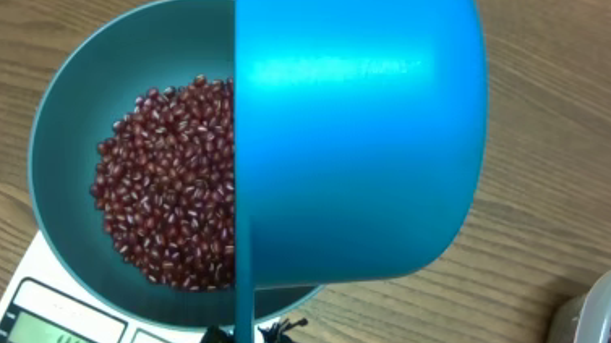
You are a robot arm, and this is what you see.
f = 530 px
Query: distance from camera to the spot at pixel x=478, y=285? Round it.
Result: Roughly 14 in.
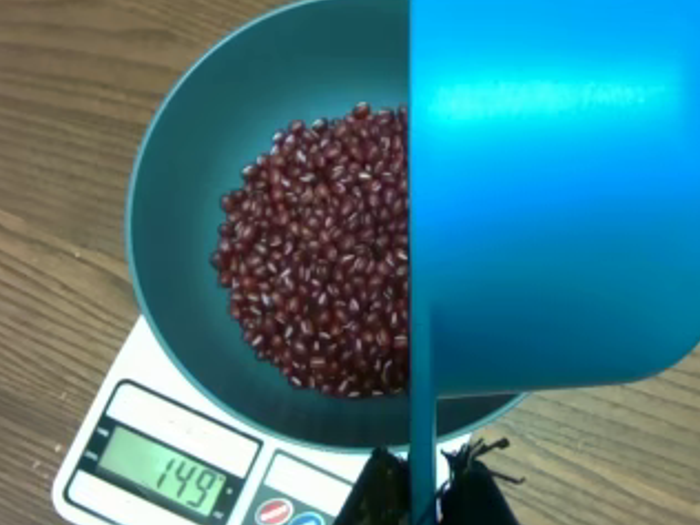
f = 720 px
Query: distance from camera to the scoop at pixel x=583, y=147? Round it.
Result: Roughly 3 in.
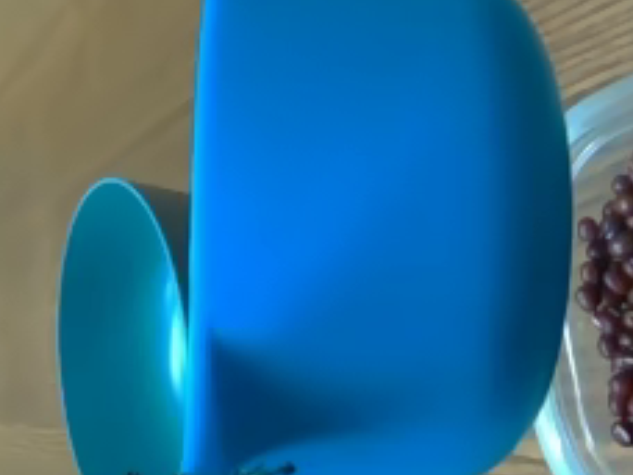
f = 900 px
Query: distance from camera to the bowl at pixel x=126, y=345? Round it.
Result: Roughly 19 in.
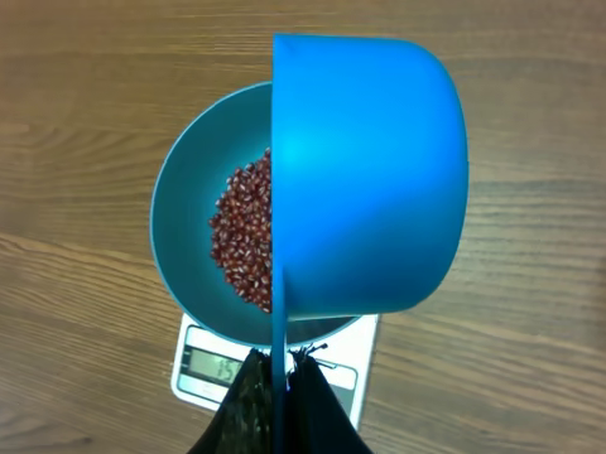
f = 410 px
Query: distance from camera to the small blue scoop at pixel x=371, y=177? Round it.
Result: Roughly 3 in.
